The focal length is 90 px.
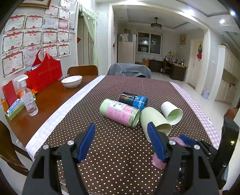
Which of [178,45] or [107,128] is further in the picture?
[178,45]

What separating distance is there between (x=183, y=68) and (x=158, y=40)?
2.06m

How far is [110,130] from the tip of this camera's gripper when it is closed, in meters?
0.17

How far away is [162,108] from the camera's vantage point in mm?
354

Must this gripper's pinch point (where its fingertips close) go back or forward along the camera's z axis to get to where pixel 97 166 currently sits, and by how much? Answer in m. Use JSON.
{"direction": "forward", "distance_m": 0.047}

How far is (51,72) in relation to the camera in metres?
0.68

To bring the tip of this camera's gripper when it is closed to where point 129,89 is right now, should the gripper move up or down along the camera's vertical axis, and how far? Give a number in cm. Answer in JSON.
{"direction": "up", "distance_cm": 10.4}

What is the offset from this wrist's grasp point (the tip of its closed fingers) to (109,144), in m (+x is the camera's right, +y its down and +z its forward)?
(-0.031, 0.090, 0.107)

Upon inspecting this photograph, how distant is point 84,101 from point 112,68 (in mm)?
714

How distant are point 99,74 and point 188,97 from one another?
7.536 feet

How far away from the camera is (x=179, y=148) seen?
0.222 feet

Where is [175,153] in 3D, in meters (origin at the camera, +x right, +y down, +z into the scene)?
(0.050, 0.048, 0.062)

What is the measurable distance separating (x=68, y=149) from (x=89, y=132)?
0.04 m

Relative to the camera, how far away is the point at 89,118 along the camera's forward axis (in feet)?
1.10

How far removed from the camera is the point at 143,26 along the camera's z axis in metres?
3.54

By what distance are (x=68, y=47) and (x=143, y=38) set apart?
434.3 centimetres

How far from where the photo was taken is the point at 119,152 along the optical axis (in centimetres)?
21.6

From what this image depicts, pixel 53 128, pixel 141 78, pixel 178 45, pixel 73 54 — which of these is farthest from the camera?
pixel 178 45

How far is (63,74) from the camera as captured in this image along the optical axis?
111.2 cm

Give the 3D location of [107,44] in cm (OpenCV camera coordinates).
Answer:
(-32.0, -144.7, 204.5)

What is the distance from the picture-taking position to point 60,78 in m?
0.81

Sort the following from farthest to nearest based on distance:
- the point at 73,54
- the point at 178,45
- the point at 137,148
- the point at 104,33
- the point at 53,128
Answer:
1. the point at 178,45
2. the point at 104,33
3. the point at 73,54
4. the point at 53,128
5. the point at 137,148

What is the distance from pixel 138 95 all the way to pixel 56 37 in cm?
126.7

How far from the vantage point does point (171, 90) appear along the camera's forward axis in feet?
1.91

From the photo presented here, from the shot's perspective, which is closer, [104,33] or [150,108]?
[150,108]

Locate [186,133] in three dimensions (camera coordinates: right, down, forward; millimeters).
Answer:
(242, 120, 257)

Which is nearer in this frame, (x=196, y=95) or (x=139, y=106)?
(x=139, y=106)
